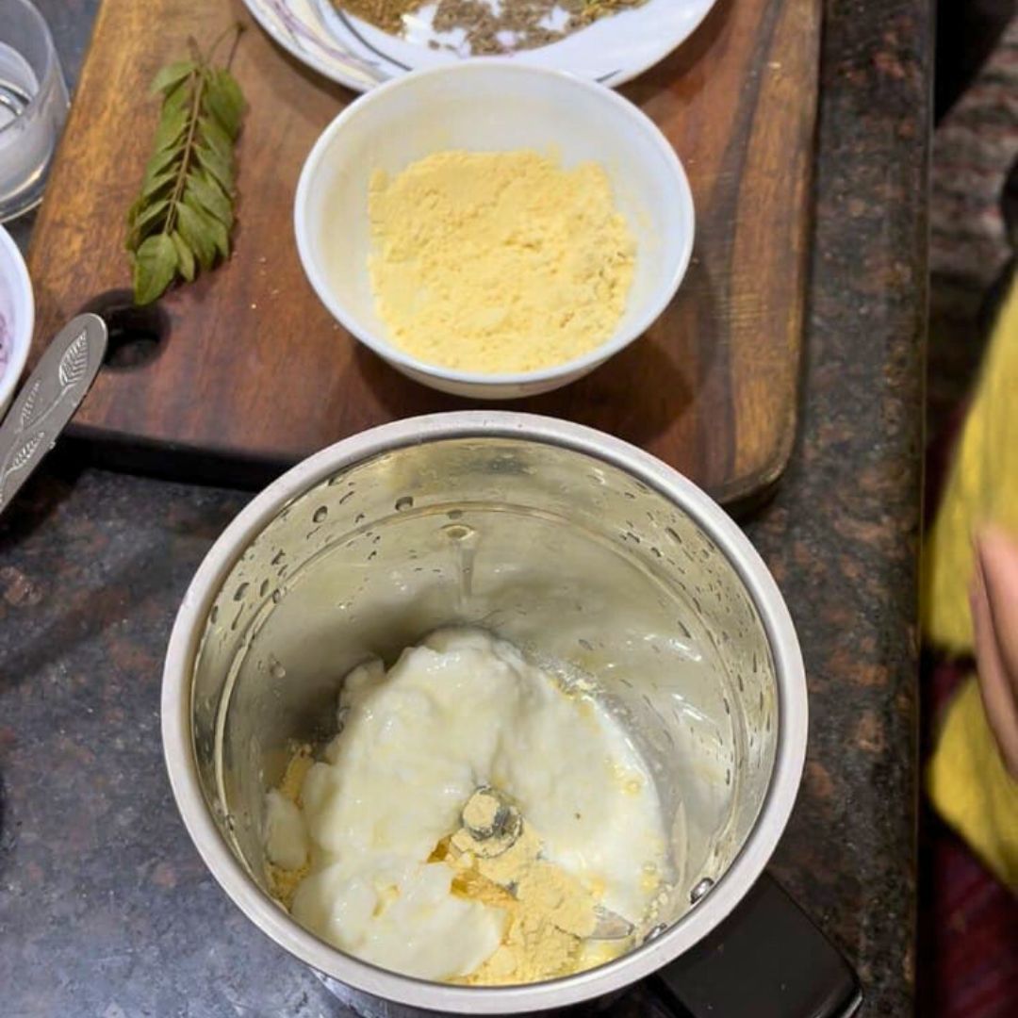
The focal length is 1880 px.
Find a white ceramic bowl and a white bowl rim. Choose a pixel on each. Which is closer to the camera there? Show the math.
White ceramic bowl: at (490, 125), depth ≈ 58.7 cm
White bowl rim: at (492, 378), depth ≈ 52.3 cm
Compare the depths: 52.3 < 58.7
Answer: white bowl rim
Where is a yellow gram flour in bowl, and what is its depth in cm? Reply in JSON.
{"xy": [497, 261], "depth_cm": 56.9}
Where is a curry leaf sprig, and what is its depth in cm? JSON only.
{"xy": [186, 176], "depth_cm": 56.8}
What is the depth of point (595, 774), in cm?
50.8
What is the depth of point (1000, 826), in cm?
55.6
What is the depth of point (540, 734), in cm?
50.4
